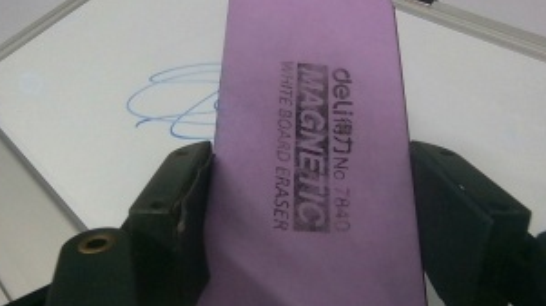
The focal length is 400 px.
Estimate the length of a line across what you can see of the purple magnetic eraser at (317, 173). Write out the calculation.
True size ≈ 4.7 cm
Opposite edges: (213, 173), (410, 173)
Apparent size = 410 − 213 = 197 px
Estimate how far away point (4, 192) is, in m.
0.226
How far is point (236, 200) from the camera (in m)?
0.091
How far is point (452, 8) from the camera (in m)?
0.255
